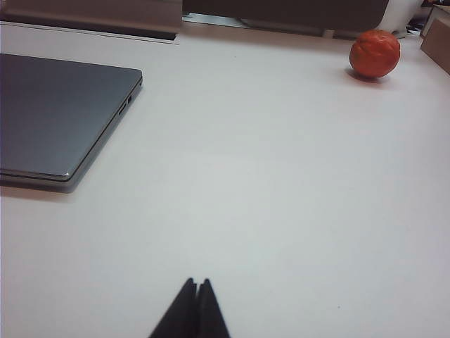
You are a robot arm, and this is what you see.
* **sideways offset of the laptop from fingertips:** Left by 16.9 centimeters
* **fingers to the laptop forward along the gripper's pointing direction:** 24.2 centimeters
